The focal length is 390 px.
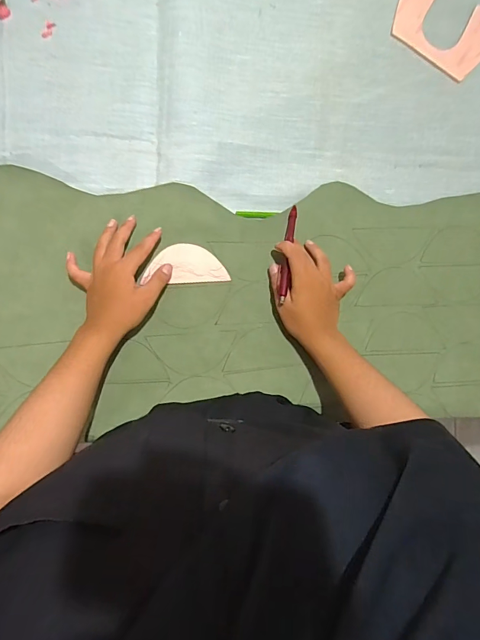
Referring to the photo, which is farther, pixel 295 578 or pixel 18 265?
pixel 18 265

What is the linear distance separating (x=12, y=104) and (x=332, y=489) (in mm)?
584

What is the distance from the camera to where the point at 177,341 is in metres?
0.51

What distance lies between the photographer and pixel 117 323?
0.44m

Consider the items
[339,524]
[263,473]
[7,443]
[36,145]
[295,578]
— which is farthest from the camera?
[36,145]

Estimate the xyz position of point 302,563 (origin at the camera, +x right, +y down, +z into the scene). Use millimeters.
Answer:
(28, 109, 171)

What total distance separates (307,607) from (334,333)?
344 millimetres

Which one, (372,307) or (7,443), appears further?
(372,307)

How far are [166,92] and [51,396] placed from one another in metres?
0.41

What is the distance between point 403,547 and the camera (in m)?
0.19

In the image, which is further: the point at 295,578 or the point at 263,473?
the point at 263,473

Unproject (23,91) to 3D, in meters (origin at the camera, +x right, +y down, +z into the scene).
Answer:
(-0.278, -0.293, 0.512)

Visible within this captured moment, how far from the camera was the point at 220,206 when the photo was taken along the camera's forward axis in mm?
526

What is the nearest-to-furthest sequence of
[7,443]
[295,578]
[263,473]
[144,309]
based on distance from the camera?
[295,578], [263,473], [7,443], [144,309]

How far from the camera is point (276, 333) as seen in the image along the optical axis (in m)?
0.52

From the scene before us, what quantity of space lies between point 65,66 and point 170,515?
57.1cm

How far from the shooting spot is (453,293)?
0.56m

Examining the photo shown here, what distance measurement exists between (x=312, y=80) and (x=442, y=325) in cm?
38.7

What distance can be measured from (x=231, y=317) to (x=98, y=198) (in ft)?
0.75

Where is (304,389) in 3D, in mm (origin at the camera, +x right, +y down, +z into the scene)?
(84, 90, 501)

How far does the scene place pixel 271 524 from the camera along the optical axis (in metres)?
0.19

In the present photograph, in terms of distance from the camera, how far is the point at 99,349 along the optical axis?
0.43 metres

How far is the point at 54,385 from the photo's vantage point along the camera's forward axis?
0.39m
